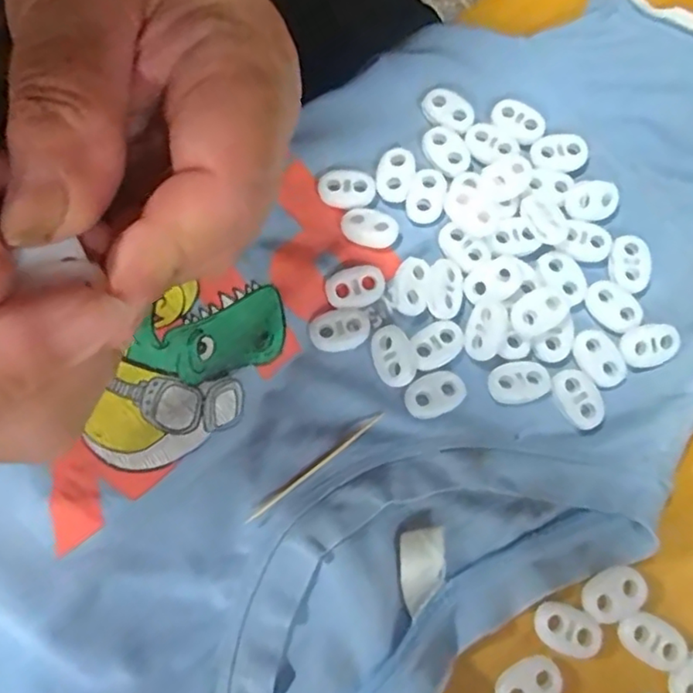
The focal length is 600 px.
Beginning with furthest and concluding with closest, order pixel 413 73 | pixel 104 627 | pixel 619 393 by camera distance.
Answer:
pixel 413 73
pixel 619 393
pixel 104 627

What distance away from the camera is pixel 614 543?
205mm

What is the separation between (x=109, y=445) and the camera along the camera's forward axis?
0.21 meters

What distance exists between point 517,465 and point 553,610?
1.91 inches

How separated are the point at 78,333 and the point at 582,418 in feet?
0.56

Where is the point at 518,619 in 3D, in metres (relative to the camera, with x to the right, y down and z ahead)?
(0.059, 0.093, 0.205)

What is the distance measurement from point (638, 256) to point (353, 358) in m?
0.11

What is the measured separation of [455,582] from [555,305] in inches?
4.04

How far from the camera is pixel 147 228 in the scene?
0.397 feet

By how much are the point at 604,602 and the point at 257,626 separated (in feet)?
0.38

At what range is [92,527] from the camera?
205 mm

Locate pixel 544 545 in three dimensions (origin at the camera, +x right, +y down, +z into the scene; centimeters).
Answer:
(6.8, 6.8, 20.6)

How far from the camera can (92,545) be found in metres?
0.20

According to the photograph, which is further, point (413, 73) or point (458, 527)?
point (413, 73)

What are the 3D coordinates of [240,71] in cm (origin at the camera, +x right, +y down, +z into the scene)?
(-2.2, -5.8, 12.8)

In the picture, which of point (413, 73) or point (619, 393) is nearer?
point (619, 393)

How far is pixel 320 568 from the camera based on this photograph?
0.663 feet

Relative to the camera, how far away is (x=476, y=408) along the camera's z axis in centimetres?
21.8

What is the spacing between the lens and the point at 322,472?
0.687 ft

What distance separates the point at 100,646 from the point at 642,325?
215 millimetres

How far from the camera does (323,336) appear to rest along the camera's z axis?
22.0 centimetres

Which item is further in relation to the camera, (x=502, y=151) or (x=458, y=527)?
(x=502, y=151)

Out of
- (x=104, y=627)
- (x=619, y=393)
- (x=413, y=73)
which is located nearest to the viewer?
(x=104, y=627)
